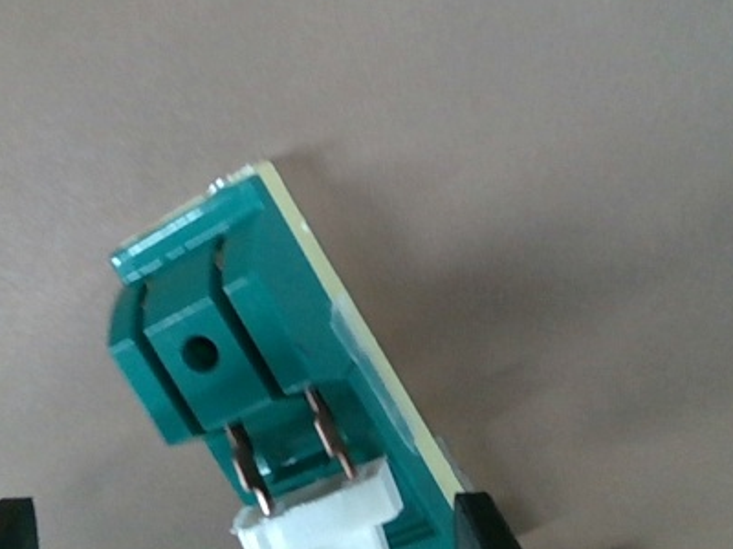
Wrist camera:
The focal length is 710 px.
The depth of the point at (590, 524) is 7.9 inches.
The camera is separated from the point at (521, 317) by 7.4 inches.
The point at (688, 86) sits 6.6 inches from the camera.
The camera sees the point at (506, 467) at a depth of 7.9 inches.
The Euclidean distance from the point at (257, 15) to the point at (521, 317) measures 4.1 inches.
